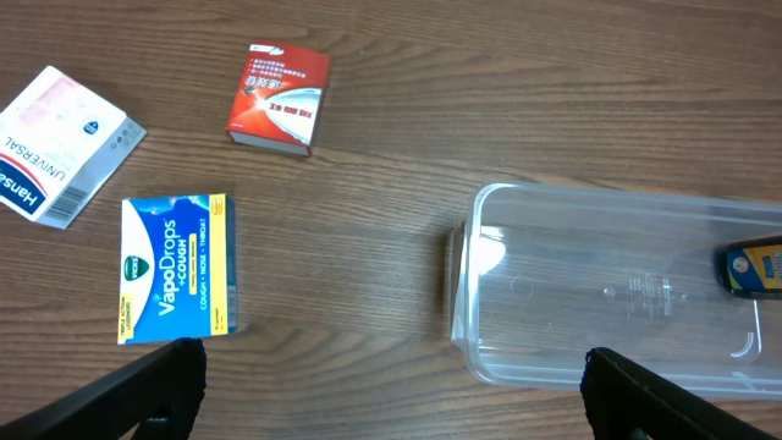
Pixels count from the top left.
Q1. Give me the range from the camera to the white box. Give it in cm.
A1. Approx. 31.0 centimeters.

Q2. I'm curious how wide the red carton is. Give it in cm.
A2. Approx. 7.0 centimeters.

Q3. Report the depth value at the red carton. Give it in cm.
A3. Approx. 33.6 centimeters.

